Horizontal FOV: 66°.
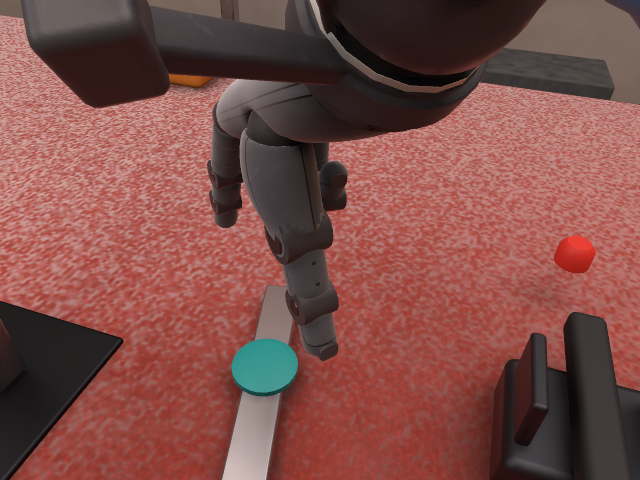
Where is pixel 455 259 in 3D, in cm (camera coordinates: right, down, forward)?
(13.8, 2.0, 50.4)

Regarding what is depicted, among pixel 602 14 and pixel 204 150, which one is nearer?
pixel 204 150

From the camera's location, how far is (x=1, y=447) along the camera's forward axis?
331 millimetres

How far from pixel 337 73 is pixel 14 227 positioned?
0.511 metres

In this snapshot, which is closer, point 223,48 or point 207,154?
point 223,48

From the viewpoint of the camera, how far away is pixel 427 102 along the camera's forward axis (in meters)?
0.145

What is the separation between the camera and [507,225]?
1.815ft

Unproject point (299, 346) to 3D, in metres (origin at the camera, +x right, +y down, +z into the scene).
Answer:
(-0.017, 0.089, 0.411)

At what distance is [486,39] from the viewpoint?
127 millimetres

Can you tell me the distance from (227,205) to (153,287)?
0.651 ft

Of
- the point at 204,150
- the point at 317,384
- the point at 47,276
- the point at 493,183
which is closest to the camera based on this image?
the point at 317,384

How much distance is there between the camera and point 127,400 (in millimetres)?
366

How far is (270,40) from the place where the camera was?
4.67 inches

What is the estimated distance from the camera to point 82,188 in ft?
1.927

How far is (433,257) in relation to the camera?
506 millimetres

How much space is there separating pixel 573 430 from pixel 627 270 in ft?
0.875

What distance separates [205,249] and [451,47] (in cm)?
41.5

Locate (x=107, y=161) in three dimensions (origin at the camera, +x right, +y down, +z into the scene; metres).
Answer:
(-0.275, -0.101, 0.638)

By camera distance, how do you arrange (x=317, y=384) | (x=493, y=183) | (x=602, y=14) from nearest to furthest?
(x=317, y=384) < (x=493, y=183) < (x=602, y=14)

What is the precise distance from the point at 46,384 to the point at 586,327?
1.302 ft

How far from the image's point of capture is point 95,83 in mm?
90

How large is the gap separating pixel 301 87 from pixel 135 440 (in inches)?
11.33

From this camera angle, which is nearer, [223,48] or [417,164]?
[223,48]
